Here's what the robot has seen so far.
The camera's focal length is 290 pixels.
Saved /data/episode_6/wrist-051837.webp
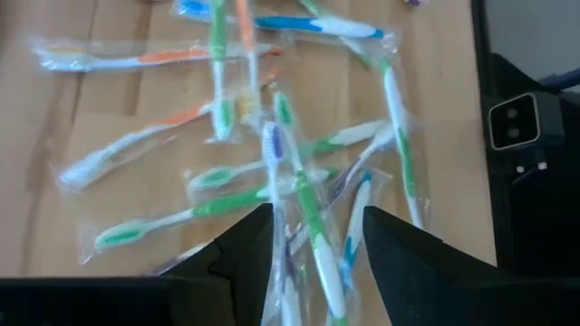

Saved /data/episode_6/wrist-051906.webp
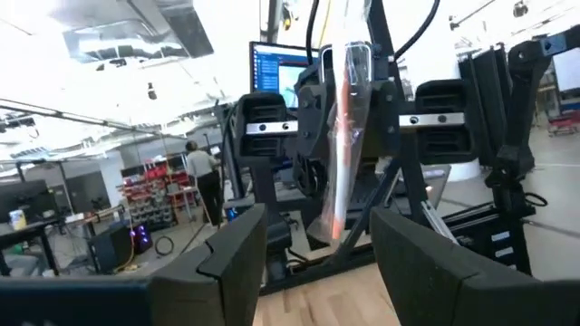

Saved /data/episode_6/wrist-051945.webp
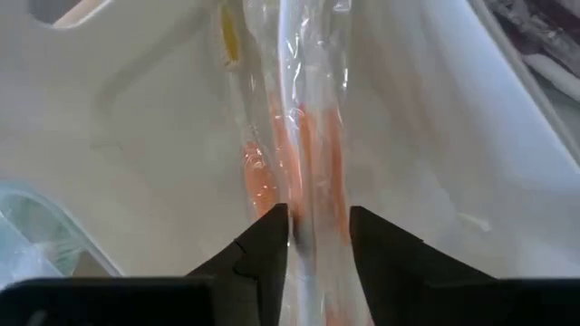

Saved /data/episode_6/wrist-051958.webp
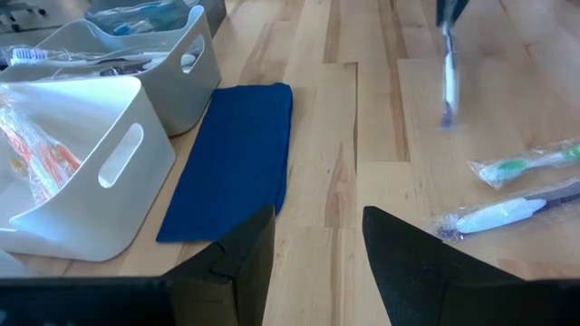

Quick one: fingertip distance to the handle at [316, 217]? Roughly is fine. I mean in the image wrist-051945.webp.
10 millimetres
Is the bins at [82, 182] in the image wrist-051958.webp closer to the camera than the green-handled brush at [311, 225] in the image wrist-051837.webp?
yes
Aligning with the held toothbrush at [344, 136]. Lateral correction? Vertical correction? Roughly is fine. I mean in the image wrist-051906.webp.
right: 21 millimetres, up: 11 millimetres
